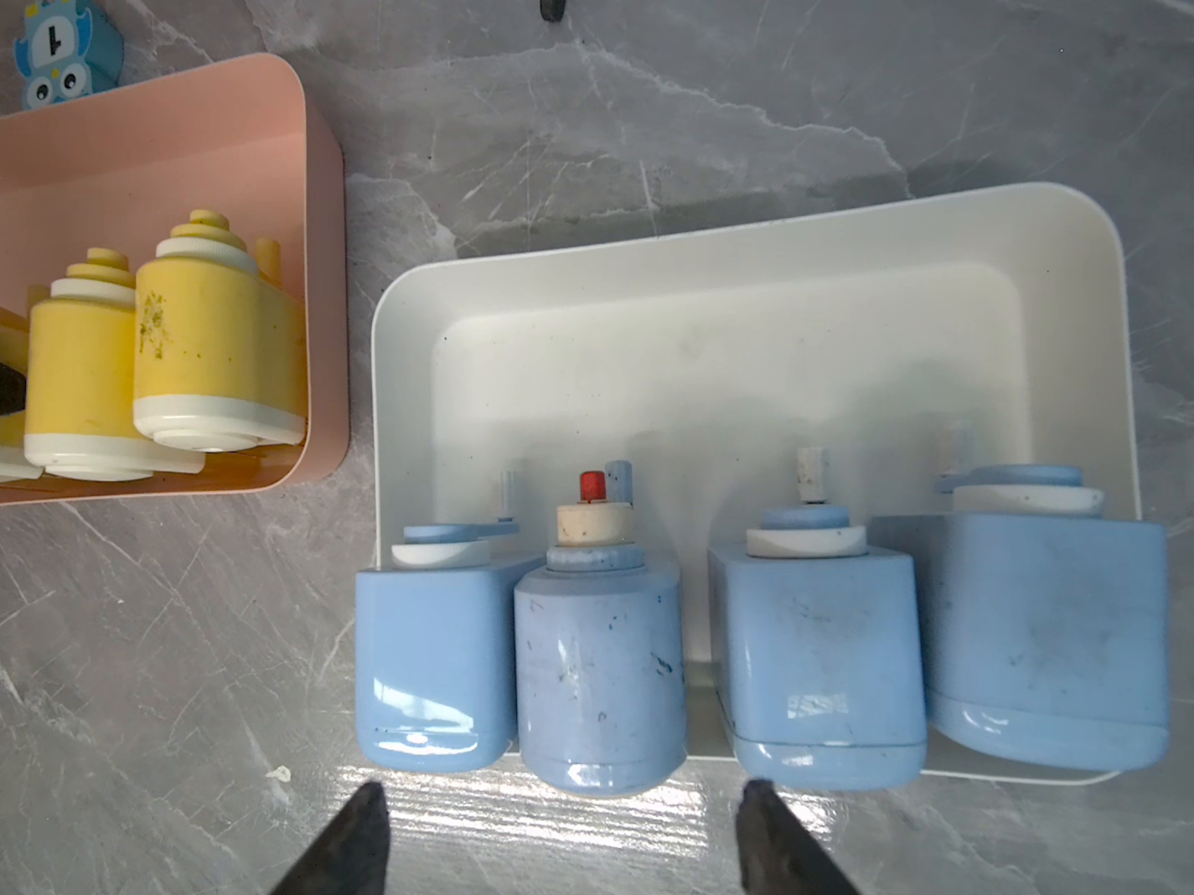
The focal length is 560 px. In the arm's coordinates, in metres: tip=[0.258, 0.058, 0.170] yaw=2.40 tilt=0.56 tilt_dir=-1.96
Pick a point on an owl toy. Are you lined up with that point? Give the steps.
Owl toy: pixel (70, 47)
Going straight down, the gripper lands at: (617, 694)
Offset right in the image ≈ -0.311 m
Offset up in the image ≈ 0.286 m
Image right, in the arm's axes = (cos(yaw), sin(yaw)) = (cos(2.40), sin(2.40)) = (-0.737, 0.675)
Image up, in the arm's axes = (-sin(yaw), cos(yaw)) = (-0.675, -0.737)
Move = offset right × image right + offset up × image up = -0.311 × (-0.737, 0.675) + 0.286 × (-0.675, -0.737) = (0.036, -0.421) m
Target = tip + move = (0.258, 0.058) + (0.036, -0.421) = (0.294, -0.363) m
Distance to move = √(0.036² + (-0.421)²) = 0.423 m
Lined up (within 0.02 m)? 0.423 ≥ 0.02, so no
